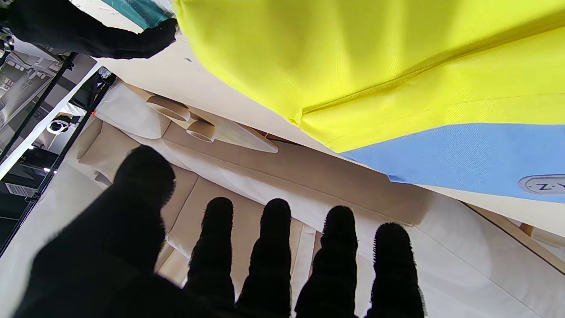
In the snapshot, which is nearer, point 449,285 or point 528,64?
point 528,64

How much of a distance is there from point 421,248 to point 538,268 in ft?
0.652

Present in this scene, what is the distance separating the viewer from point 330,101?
9.12 inches

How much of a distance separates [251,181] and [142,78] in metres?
0.484

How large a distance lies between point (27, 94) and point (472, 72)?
173.6 centimetres

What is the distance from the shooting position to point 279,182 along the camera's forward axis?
0.627m

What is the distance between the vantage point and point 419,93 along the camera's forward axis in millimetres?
172

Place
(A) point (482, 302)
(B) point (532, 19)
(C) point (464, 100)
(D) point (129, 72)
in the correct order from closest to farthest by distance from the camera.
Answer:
(B) point (532, 19) → (C) point (464, 100) → (A) point (482, 302) → (D) point (129, 72)

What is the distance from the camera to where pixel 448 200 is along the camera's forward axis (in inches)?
19.61

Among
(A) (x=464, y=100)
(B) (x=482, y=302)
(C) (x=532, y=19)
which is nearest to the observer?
(C) (x=532, y=19)

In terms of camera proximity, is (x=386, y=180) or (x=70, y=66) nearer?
(x=386, y=180)

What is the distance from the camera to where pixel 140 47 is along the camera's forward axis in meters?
0.310

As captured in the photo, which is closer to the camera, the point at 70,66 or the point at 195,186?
the point at 195,186

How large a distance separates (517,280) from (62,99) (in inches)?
70.31

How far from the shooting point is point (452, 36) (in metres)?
0.133

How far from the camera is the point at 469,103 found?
0.520 feet

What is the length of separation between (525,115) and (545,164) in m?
0.061

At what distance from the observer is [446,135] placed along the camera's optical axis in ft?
0.680

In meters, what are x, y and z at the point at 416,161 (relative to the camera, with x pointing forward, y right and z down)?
(0.268, 0.164, -0.003)

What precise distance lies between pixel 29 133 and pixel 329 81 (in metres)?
1.498

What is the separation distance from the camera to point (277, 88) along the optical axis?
23.4cm

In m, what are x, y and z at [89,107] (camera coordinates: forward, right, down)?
(1.024, -0.773, -0.240)

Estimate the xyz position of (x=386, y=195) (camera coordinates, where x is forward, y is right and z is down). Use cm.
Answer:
(52.9, 25.7, 7.0)
